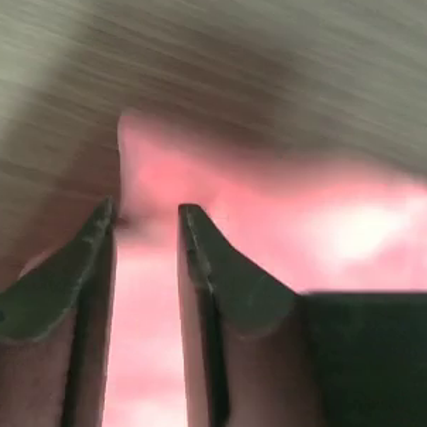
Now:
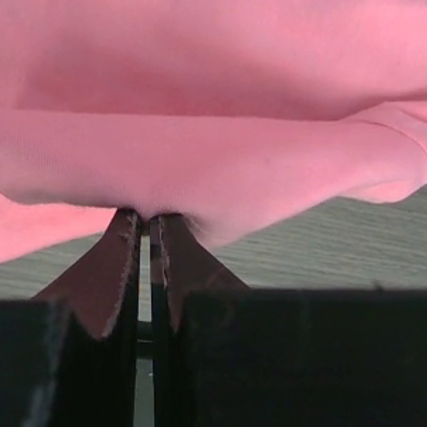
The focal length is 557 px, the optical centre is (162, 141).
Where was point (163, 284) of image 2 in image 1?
on the gripper
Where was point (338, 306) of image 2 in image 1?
on the gripper
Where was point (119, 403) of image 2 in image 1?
on the gripper
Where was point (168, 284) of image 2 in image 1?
on the gripper
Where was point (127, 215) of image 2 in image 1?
on the gripper
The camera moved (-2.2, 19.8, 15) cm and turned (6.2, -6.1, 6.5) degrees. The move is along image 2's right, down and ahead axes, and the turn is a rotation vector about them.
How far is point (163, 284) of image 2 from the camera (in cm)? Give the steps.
Same point in image 1: it moves with the camera, so can't triangulate
Estimated depth ≈ 8.7 cm
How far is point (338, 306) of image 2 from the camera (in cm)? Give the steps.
Same point in image 1: it moves with the camera, so can't triangulate
Estimated depth ≈ 3.4 cm
